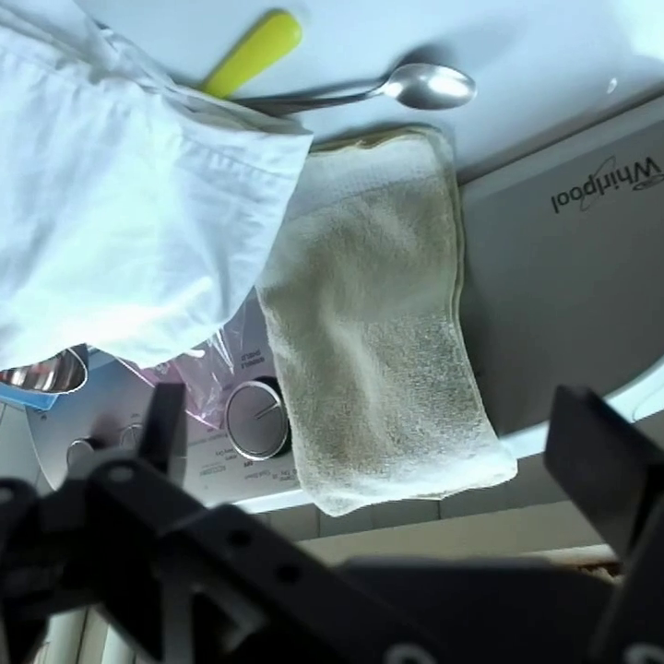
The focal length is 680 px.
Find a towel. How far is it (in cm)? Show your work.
Pixel: (380, 314)
Endpoints: (337, 142), (412, 498)
Apparent span = √((412 − 337)² + (498 − 142)²) = 364 px
Physical span ≈ 26.9 cm
Distance from the camera = focal length × physical span / apparent span = 680 × 26.9 / 364 = 50.3 cm
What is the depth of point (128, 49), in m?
0.41
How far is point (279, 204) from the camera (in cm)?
46.9
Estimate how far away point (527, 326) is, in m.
0.45
